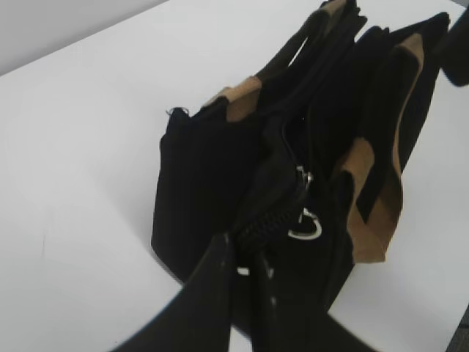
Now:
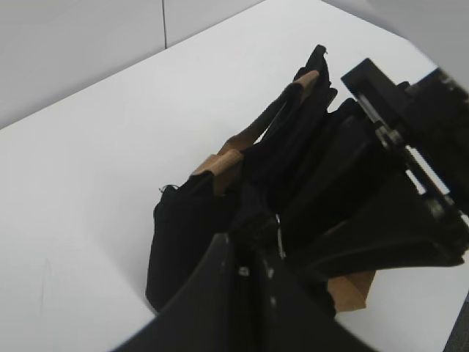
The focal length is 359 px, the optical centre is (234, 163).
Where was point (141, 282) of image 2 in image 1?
[146, 232]
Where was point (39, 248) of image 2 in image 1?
[40, 196]
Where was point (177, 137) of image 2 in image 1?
[184, 88]
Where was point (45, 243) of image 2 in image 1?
[46, 190]
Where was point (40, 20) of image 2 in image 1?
out of view
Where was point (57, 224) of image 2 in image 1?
[59, 173]
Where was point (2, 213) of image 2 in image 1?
[1, 160]
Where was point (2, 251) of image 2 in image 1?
[1, 198]
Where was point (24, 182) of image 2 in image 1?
[24, 130]
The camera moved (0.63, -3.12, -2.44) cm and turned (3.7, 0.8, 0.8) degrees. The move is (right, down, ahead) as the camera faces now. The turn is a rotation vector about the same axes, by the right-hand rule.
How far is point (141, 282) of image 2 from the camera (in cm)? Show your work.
In image 1: (146, 232)
Lens distortion: small
Corrected for the turn = (146, 232) rotated by (-3.7, -0.8, -0.8) degrees = (140, 258)
Shift in y = 258 - 282 = -24 px
Pixels from centre = 258 - 163 = 95 px
Depth = (focal length · move down - pixels from centre · move ahead) / shift = (359 · (-3.12) - 95 · (-2.44)) / (-24) = (-1120.08 - (-231.8)) / (-24) = -888.28 / (-24) = 37.0 cm
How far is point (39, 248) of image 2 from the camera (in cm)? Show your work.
In image 1: (40, 196)
Lens distortion: small
Corrected for the turn = (40, 196) rotated by (-3.7, -0.8, -0.8) degrees = (32, 223)
Shift in y = 223 - 248 = -25 px
Pixels from centre = 223 - 163 = 60 px
Depth = (focal length · move down - pixels from centre · move ahead) / shift = (359 · (-3.12) - 60 · (-2.44)) / (-25) = (-1120.08 - (-146.4)) / (-25) = -973.68 / (-25) = 38.9 cm
